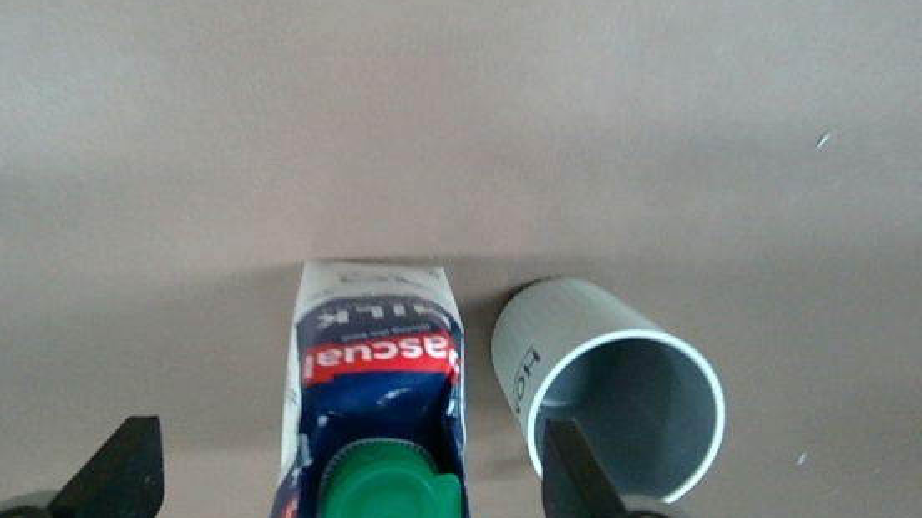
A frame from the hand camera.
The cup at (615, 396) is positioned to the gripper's right.
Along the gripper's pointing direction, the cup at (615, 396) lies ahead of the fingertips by 0.18 m.
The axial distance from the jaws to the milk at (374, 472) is 0.01 m.
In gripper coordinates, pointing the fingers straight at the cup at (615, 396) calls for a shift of 0.13 m right and 0.05 m down.
